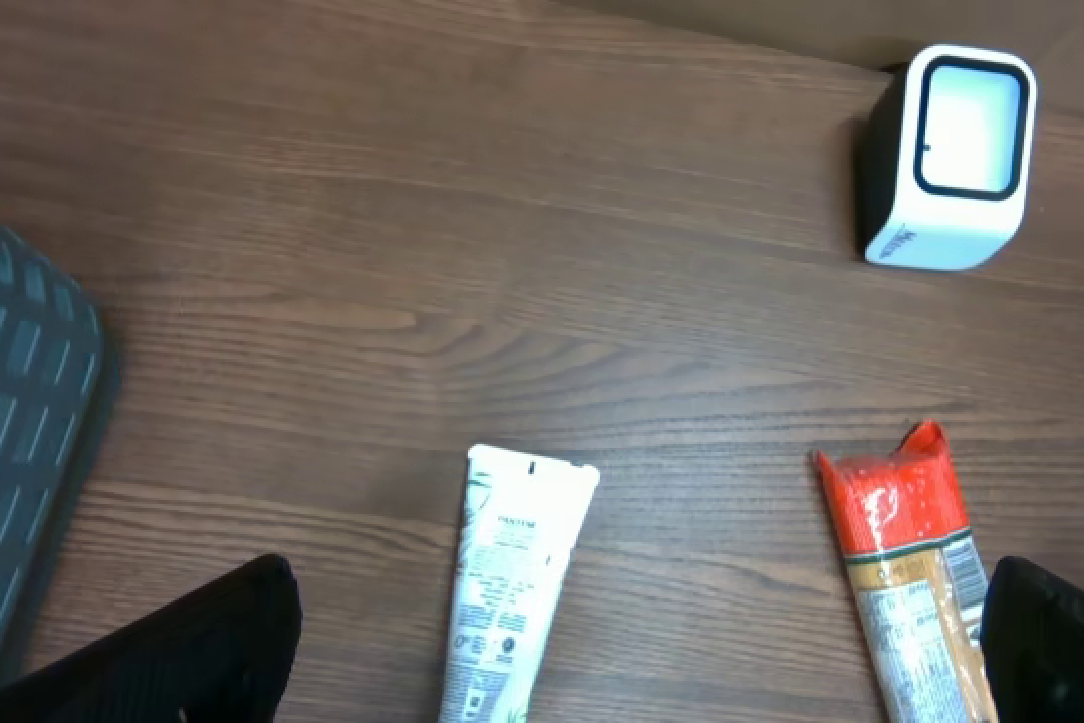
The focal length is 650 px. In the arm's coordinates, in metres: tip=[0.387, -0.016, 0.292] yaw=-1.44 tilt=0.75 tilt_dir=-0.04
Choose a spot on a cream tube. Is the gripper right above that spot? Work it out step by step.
Cream tube: pixel (528, 495)
Where the gripper would land: (548, 560)
Offset right in the picture ≈ -0.012 m
Offset up in the picture ≈ 0.035 m
Picture right, in the arm's axes = (cos(yaw), sin(yaw)) = (cos(-1.44), sin(-1.44)) = (0.130, -0.991)
Picture up, in the arm's axes = (-sin(yaw), cos(yaw)) = (0.991, 0.130)
Move = offset right * picture right + offset up * picture up = -0.012 * (0.130, -0.991) + 0.035 * (0.991, 0.130) = (0.033, 0.016) m
Goal = tip + move = (0.387, -0.016) + (0.033, 0.016) = (0.420, 0.000) m
Length of the move = sqrt(0.033^2 + 0.016^2) = 0.037 m
Lined up (within 0.02 m)? 0.037 >= 0.02, so no
